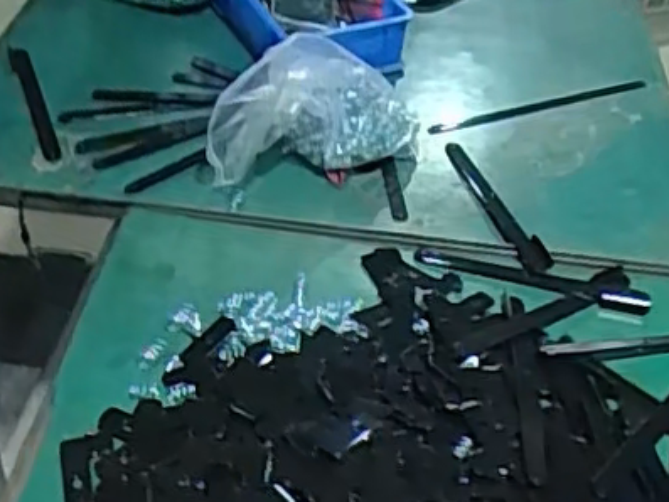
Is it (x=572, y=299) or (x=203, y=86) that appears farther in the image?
(x=203, y=86)

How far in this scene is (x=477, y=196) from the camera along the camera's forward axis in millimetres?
930

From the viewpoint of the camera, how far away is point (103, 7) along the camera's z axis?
1.192 m

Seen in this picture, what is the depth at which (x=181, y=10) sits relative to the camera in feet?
3.840

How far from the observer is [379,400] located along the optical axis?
0.718 m

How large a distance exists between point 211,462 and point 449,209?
1.177 feet

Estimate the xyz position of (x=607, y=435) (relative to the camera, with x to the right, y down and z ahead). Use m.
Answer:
(0.212, 0.144, 0.730)

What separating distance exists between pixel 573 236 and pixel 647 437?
25.5cm

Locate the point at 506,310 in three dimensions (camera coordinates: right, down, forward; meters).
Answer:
(0.151, 0.053, 0.826)

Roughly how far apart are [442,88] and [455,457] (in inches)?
20.49

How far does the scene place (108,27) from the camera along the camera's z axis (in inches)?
46.93

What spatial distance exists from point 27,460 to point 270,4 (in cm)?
64.0

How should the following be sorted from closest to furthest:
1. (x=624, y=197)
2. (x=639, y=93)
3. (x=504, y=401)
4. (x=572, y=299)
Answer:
(x=504, y=401) < (x=572, y=299) < (x=624, y=197) < (x=639, y=93)

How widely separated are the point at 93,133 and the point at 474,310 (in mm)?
470

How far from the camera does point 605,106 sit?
3.404 ft

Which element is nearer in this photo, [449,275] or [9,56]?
[449,275]

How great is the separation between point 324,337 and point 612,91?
0.493 meters

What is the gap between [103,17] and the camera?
1195mm

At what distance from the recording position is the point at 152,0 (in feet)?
3.830

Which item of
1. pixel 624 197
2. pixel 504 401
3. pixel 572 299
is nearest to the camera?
pixel 504 401

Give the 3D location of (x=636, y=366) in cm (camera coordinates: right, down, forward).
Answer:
(25.1, 9.6, 78.0)

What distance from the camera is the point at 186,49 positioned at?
3.689 feet

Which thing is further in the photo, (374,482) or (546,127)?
(546,127)
